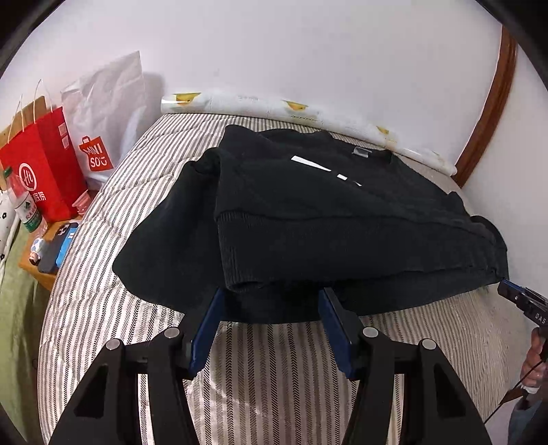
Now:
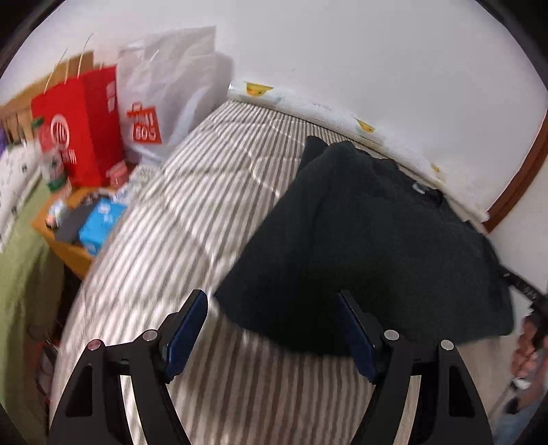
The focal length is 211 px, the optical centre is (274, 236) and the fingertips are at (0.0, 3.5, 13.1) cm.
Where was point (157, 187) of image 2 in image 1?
[99, 205]
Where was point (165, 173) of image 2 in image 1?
[104, 192]
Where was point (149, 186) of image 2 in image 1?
[92, 206]
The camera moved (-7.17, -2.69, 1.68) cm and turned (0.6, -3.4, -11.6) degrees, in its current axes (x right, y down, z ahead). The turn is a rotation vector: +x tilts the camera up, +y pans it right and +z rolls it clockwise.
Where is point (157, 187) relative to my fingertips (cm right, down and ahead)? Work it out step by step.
Match in image 1: (99, 205)
Lens distortion: too large to triangulate
Depth by eye ≈ 18.2 cm
Right of the camera ≈ -11.5 cm
Down from the camera ≈ -4.8 cm
From the fingertips = (right, down, depth) - fingertips = (-11.5, -4.8, 18.2) - (0.0, 3.5, 13.1) = (-11.5, -8.3, 5.1) cm
Would the fingertips close on that exact spot? no
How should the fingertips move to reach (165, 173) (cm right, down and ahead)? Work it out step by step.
Match in image 1: (104, 192)
Lens distortion: too large to triangulate
Depth by eye ≈ 19.6 cm
Right of the camera ≈ -11.6 cm
Down from the camera ≈ -6.7 cm
From the fingertips = (right, down, depth) - fingertips = (-11.6, -6.7, 19.6) - (0.0, 3.5, 13.1) = (-11.6, -10.2, 6.5) cm
Would the fingertips close on that exact spot? no
